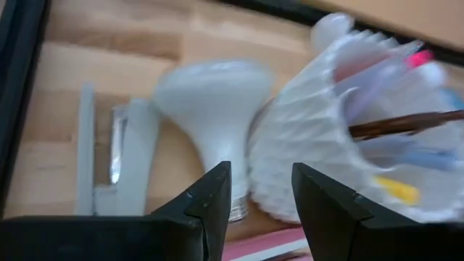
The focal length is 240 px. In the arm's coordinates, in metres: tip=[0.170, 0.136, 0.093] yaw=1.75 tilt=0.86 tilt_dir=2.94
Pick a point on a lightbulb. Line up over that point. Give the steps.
Lightbulb: at (210, 95)
Spot straight below the gripper: (199, 202)
Error right in the picture ~ -0.009 m (measured in the arm's xy plane; from this camera angle, the point appears right of the landing spot)
Error up in the picture ~ 0.073 m
Picture right, in the arm's axes = (cos(yaw), sin(yaw)) = (cos(1.75), sin(1.75)) = (-0.178, 0.984)
Picture up, in the arm's axes = (-sin(yaw), cos(yaw)) = (-0.984, -0.178)
Move = error right * picture right + error up * picture up = -0.009 * (-0.178, 0.984) + 0.073 * (-0.984, -0.178) = (-0.070, -0.022) m
Goal = tip + move = (0.170, 0.136) + (-0.070, -0.022) = (0.100, 0.114) m
Distance to move = sqrt((-0.070)**2 + (-0.022)**2) = 0.073 m
Lined up before the move (within 0.02 m)? 0.073 >= 0.02, so no
